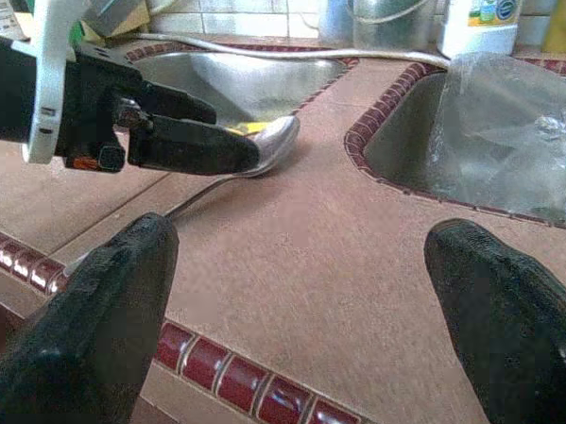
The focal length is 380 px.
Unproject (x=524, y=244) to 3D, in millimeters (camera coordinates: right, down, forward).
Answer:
(129, 17, 204)

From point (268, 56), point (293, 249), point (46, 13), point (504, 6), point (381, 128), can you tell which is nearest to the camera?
point (46, 13)

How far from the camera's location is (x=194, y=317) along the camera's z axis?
181mm

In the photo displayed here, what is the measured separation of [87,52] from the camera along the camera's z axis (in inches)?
6.87

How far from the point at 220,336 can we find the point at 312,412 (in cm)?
5.2

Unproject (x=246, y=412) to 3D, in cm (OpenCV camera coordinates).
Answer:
(-1.5, 8.0, 15.1)

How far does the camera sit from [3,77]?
0.16 metres

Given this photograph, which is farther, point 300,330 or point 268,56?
point 268,56

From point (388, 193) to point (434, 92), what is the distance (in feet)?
0.95

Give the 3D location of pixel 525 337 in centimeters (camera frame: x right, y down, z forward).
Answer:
(4.1, 2.1, 6.4)

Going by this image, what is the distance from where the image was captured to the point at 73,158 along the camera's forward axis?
0.18 meters

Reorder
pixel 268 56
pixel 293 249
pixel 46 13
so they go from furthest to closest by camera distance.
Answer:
1. pixel 268 56
2. pixel 293 249
3. pixel 46 13

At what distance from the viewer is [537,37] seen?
487 millimetres

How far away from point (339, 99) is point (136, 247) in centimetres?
35.4

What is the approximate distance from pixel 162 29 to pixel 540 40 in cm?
67.0

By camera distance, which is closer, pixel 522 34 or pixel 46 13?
pixel 46 13

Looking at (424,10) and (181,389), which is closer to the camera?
(181,389)

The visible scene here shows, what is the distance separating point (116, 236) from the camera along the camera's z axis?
8.2 centimetres

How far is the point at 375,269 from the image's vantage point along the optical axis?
19.5 cm

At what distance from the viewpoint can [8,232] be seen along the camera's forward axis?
9.92 inches

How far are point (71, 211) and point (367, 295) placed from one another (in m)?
0.21

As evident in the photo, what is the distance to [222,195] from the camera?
264 millimetres

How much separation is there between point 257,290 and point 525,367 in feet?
0.45
